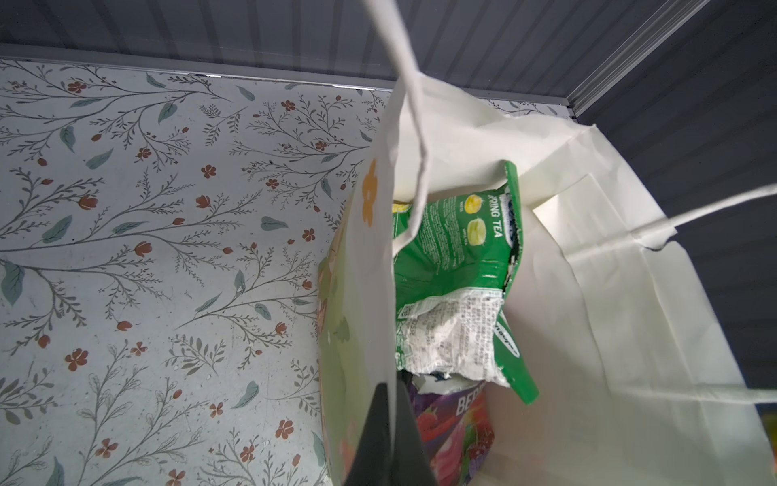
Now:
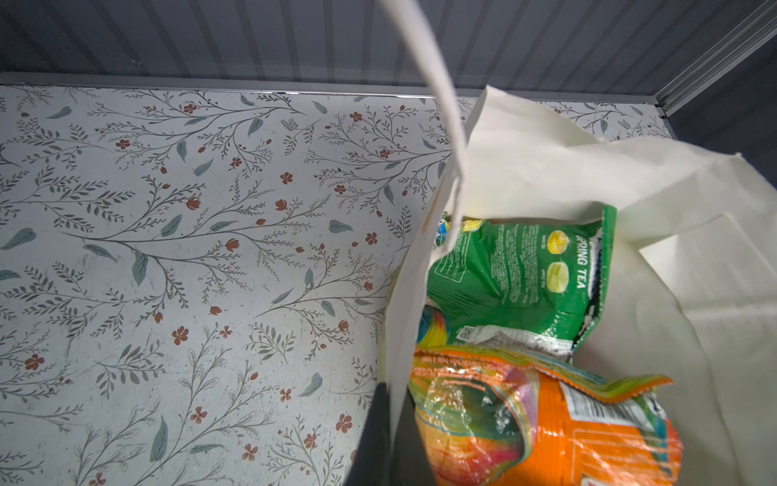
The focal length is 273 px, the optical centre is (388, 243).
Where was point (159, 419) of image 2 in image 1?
[51, 461]
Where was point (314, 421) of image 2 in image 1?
[251, 432]
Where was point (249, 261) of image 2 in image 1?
[165, 266]
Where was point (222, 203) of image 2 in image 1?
[128, 201]
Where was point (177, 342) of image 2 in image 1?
[73, 367]
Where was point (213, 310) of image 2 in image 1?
[120, 326]
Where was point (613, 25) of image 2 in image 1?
[531, 31]
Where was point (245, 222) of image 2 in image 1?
[159, 223]
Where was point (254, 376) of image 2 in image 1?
[177, 394]
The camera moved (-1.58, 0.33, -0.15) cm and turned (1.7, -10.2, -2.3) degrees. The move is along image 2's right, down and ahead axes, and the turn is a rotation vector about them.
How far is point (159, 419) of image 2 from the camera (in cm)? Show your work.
Same point in image 1: (51, 461)
Lens distortion: small, but non-square pixels can throw off triangulation
Depth ≈ 26.6 cm
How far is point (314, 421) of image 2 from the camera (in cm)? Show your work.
Same point in image 1: (251, 432)
Lens distortion: small, but non-square pixels can throw off triangulation
Depth ≈ 28.4 cm
